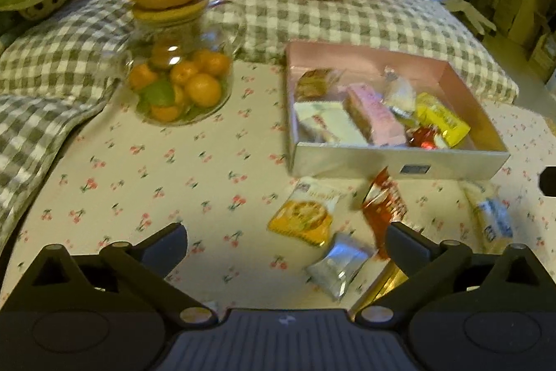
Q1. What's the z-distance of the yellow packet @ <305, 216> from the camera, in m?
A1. Approximately 0.252 m.

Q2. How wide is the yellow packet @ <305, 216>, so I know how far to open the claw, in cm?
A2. Approximately 4.4 cm.

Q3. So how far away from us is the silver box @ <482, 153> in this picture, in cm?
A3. Looks like 28.1 cm.

